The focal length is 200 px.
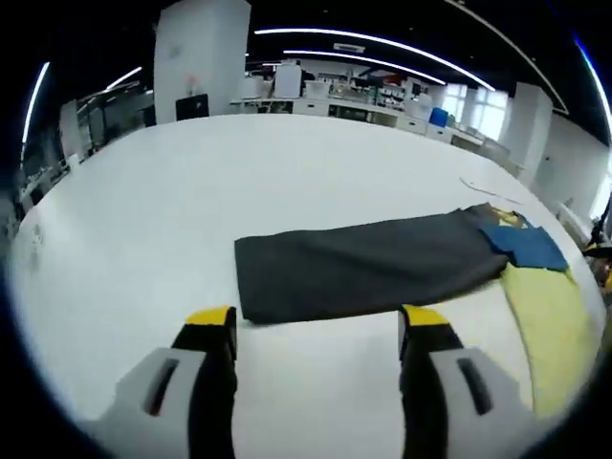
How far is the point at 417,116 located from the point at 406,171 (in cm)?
228.7

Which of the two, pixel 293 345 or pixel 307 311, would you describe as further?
pixel 307 311

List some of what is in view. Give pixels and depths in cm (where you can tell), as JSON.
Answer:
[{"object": "pale yellow panel", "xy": [555, 320]}, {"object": "blue panel", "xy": [524, 246]}, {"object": "garment", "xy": [368, 266], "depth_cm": 17.7}]

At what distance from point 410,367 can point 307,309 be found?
0.09 meters

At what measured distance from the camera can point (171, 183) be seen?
276mm

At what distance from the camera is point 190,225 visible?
0.20 metres

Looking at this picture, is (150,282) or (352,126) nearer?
(150,282)

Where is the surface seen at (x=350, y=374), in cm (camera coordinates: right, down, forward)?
(2.3, 9.6, 10.1)

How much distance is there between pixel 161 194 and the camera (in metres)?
0.25

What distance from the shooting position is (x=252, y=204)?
0.24m

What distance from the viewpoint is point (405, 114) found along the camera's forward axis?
6.882ft

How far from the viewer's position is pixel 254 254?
0.18 meters

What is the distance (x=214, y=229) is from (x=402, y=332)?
19.8 cm

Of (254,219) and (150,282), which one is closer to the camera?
(150,282)

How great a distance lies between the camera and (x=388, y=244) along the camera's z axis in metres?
0.20

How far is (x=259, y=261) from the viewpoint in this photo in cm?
17.2

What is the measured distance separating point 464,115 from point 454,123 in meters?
1.07

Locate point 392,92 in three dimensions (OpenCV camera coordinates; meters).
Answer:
(2.343, -3.982, 4.805)
